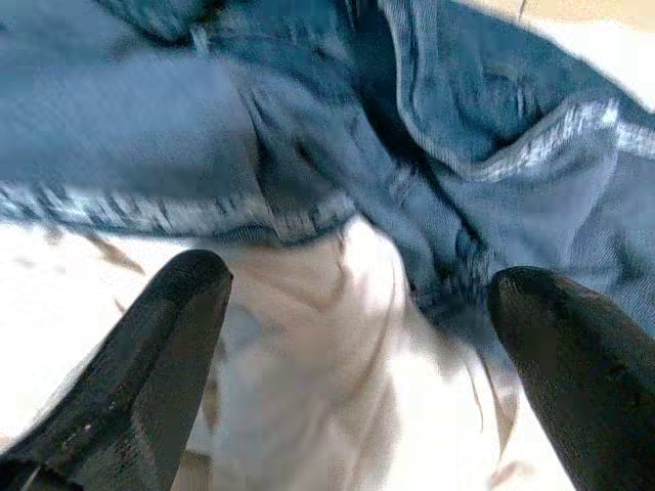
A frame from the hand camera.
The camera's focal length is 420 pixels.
Input: I'm trying to figure out if the spot at pixel (183, 388) or the spot at pixel (411, 427) is closer to the camera. Which?
A. the spot at pixel (411, 427)
B. the spot at pixel (183, 388)
Output: B.
Input: In terms of distance to the camera, which is greater: the spot at pixel (137, 419) or the spot at pixel (433, 224)?
A. the spot at pixel (433, 224)
B. the spot at pixel (137, 419)
Output: A.
Input: Distance of the spot at pixel (408, 413) from the lens?
A. 14cm
B. 30cm
C. 10cm
D. 21cm
Output: A.
Input: the spot at pixel (561, 430) vs the spot at pixel (489, 203), which is further away
A. the spot at pixel (489, 203)
B. the spot at pixel (561, 430)
Output: A.
Input: In three-dimensional space, how far apart are the spot at pixel (183, 388) and the spot at pixel (433, 224)?
A. 11cm
B. 8cm
C. 17cm
D. 24cm
Output: A.
